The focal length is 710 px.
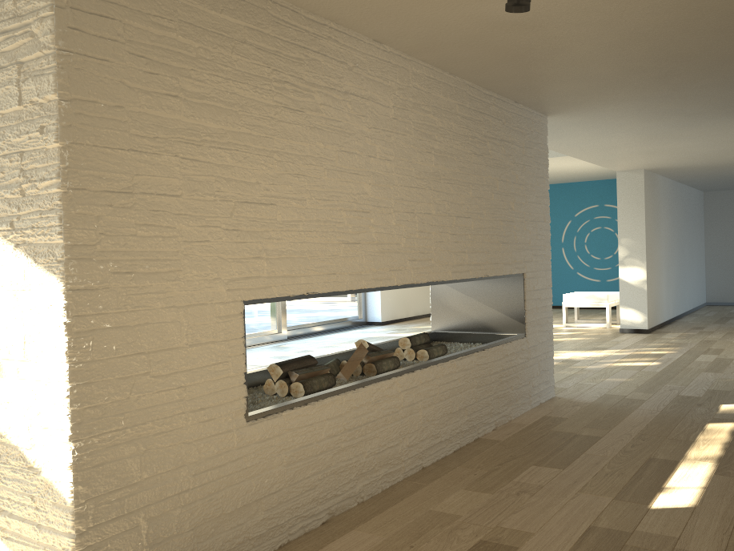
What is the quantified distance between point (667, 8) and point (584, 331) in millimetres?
6477

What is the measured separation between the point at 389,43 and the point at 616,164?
5.42 metres

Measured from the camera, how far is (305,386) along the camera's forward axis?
3048 millimetres

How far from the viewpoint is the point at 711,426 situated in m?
3.99

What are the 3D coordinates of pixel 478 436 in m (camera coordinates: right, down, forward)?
(0.61, 0.88, 3.90)

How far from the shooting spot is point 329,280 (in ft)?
9.10

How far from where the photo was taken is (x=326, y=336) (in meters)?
9.24

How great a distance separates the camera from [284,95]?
257 centimetres

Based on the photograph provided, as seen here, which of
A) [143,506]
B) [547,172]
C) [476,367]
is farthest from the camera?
[547,172]

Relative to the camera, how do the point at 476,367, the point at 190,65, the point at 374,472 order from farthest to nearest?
the point at 476,367 → the point at 374,472 → the point at 190,65

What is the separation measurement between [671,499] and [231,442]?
179cm

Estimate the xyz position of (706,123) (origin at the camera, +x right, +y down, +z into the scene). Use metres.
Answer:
(2.60, -1.16, 5.41)

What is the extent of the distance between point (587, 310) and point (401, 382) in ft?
31.0

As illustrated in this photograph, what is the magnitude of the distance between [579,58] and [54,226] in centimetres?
263

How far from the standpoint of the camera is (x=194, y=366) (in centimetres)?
219

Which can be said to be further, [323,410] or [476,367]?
[476,367]

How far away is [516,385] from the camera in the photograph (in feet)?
14.4

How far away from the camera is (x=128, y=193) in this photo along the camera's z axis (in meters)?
2.01

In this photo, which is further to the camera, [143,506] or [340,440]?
[340,440]

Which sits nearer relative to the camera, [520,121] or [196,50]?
[196,50]

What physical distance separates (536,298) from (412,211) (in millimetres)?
1687

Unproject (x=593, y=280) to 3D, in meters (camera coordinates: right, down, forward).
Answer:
(3.88, 0.09, 12.14)

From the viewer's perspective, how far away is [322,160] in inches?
108
